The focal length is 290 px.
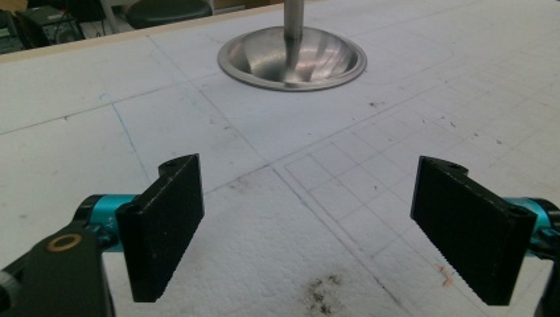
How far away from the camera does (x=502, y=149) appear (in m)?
0.190

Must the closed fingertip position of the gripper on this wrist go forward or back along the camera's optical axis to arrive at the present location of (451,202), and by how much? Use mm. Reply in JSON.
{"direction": "back", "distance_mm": 30}

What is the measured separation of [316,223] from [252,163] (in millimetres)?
56

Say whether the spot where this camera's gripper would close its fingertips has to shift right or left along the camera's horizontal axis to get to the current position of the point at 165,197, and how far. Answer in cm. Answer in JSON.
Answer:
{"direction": "left", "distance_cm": 4.1}

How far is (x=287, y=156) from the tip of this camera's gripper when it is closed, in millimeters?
69

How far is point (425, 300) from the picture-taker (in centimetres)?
11.8

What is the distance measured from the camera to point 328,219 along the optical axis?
0.484ft

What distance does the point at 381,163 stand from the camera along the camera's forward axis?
0.179 meters

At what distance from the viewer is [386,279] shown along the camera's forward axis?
0.125 metres

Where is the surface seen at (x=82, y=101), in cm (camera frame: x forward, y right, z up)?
(22.5, -15.6, 4.6)

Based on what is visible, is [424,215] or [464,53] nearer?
[424,215]

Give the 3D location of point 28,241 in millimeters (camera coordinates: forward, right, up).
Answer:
(136, -120, -39)

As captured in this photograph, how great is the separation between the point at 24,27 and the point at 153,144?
5.179 ft

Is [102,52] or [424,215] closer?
[424,215]

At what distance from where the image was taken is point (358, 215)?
0.149m

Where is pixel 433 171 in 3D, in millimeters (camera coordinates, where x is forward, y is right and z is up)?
(92, 49, -4)

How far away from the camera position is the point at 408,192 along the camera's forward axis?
0.161 metres

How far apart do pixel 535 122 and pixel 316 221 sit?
0.643ft

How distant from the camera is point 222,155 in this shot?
7.15 inches

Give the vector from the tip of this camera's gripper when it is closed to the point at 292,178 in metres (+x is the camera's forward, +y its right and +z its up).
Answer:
(0.054, -0.002, -0.004)

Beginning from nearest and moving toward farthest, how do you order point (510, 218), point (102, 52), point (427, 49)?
point (510, 218)
point (102, 52)
point (427, 49)

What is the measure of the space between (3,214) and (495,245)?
8.22 inches

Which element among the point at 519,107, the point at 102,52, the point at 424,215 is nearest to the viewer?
the point at 424,215

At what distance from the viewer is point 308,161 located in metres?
0.178

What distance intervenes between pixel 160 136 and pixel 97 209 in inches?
4.96

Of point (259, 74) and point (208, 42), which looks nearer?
point (259, 74)

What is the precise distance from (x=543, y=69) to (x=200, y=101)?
331mm
